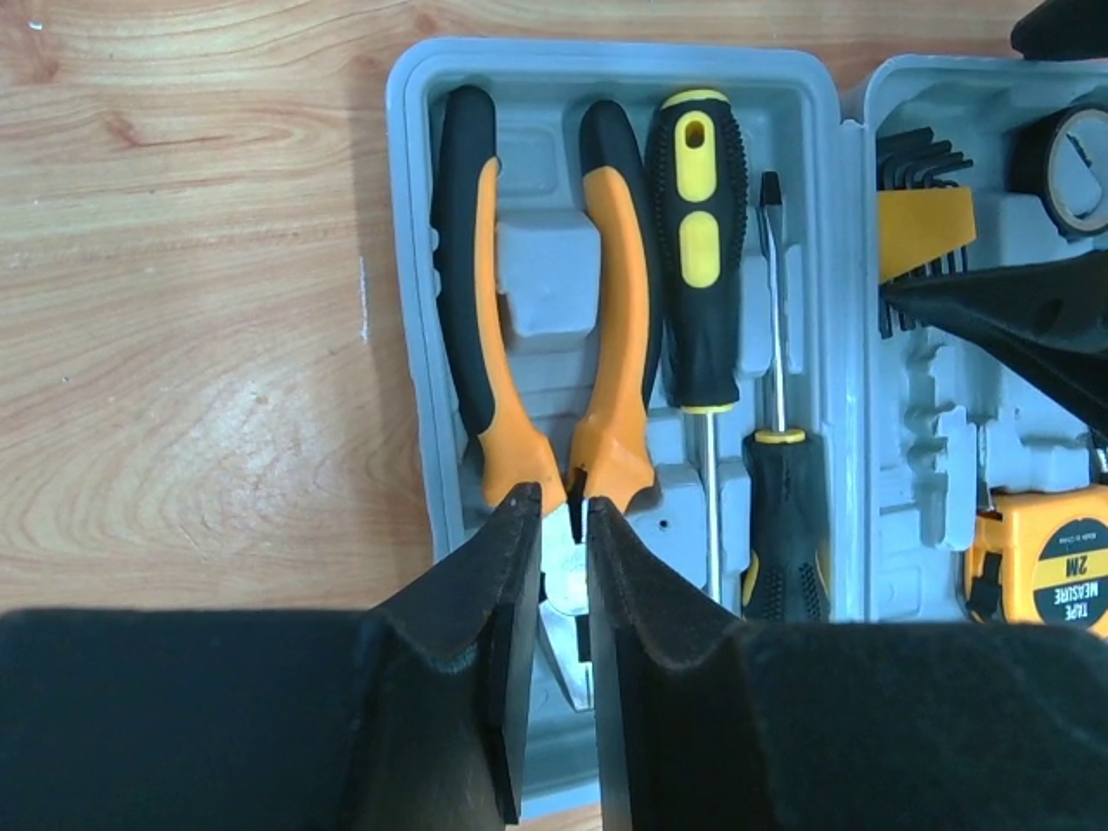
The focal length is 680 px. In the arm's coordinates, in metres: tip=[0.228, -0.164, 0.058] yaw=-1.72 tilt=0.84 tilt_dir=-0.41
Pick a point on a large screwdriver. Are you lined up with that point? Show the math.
Large screwdriver: at (695, 154)
Where the gripper would land if lowered straight down: (539, 490)
Gap right in the image ≈ 0.038 m
Gap up in the image ≈ 0.085 m
Image right, in the arm's axes = (cos(yaw), sin(yaw)) = (cos(-1.72), sin(-1.72)) = (-0.149, -0.989)
Image up, in the arm's axes = (-sin(yaw), cos(yaw)) = (0.989, -0.149)
Move = gap right × image right + gap up × image up = 0.038 × (-0.149, -0.989) + 0.085 × (0.989, -0.149) = (0.078, -0.050) m
New position = tip + move = (0.228, -0.164) + (0.078, -0.050) = (0.306, -0.214) m
Distance to move = √(0.078² + (-0.050)²) = 0.093 m
Lined up (within 0.02 m)? 0.093 ≥ 0.02, so no
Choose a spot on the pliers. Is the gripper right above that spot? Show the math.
Pliers: at (610, 459)
Where the gripper would land if lowered straight down: (539, 490)
Gap right in the image ≈ 0.019 m
Gap up in the image ≈ 0.007 m
Image right, in the arm's axes = (cos(yaw), sin(yaw)) = (cos(-1.72), sin(-1.72)) = (-0.149, -0.989)
Image up, in the arm's axes = (-sin(yaw), cos(yaw)) = (0.989, -0.149)
Move = gap right × image right + gap up × image up = 0.019 × (-0.149, -0.989) + 0.007 × (0.989, -0.149) = (0.004, -0.020) m
New position = tip + move = (0.228, -0.164) + (0.004, -0.020) = (0.232, -0.184) m
Distance to move = √(0.004² + (-0.020)²) = 0.02040 m
Lined up (within 0.02 m)? 0.02040 ≥ 0.02, so no
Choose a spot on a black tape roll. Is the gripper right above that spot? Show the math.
Black tape roll: at (1036, 173)
Where the gripper would land if lowered straight down: (539, 490)
Gap right in the image ≈ 0.162 m
Gap up in the image ≈ 0.095 m
Image right, in the arm's axes = (cos(yaw), sin(yaw)) = (cos(-1.72), sin(-1.72)) = (-0.149, -0.989)
Image up, in the arm's axes = (-sin(yaw), cos(yaw)) = (0.989, -0.149)
Move = gap right × image right + gap up × image up = 0.162 × (-0.149, -0.989) + 0.095 × (0.989, -0.149) = (0.070, -0.174) m
New position = tip + move = (0.228, -0.164) + (0.070, -0.174) = (0.298, -0.338) m
Distance to move = √(0.070² + (-0.174)²) = 0.188 m
Lined up (within 0.02 m)? 0.188 ≥ 0.02, so no
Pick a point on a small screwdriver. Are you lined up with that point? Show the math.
Small screwdriver: at (783, 580)
Where the gripper would land if lowered straight down: (539, 490)
Gap right in the image ≈ 0.073 m
Gap up in the image ≈ -0.029 m
Image right, in the arm's axes = (cos(yaw), sin(yaw)) = (cos(-1.72), sin(-1.72)) = (-0.149, -0.989)
Image up, in the arm's axes = (-sin(yaw), cos(yaw)) = (0.989, -0.149)
Move = gap right × image right + gap up × image up = 0.073 × (-0.149, -0.989) + (-0.029) × (0.989, -0.149) = (-0.040, -0.068) m
New position = tip + move = (0.228, -0.164) + (-0.040, -0.068) = (0.188, -0.232) m
Distance to move = √((-0.040)² + (-0.068)²) = 0.079 m
Lined up (within 0.02 m)? 0.079 ≥ 0.02, so no
